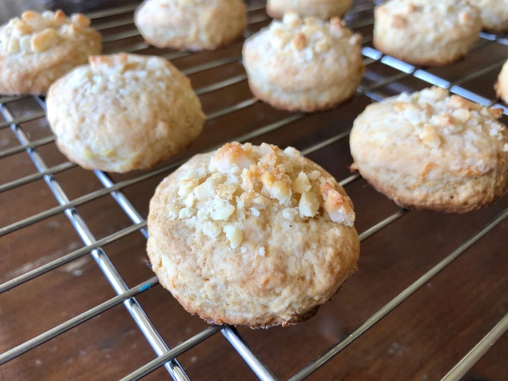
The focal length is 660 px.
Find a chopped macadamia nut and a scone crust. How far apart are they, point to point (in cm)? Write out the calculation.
Chopped macadamia nut: at (337, 206), depth ≈ 16.8 cm
Scone crust: at (257, 245), depth ≈ 16.1 cm
Difference across the image ≈ 2.3 cm
Depth difference = 16.8 − 16.1 = 0.7 cm
Straight-line distance = √(difference across the image² + depth difference²) = √(2.3² + 0.7²) = 2.4 cm
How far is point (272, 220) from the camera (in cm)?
16.5
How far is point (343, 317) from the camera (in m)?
0.186
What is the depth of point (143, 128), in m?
0.206
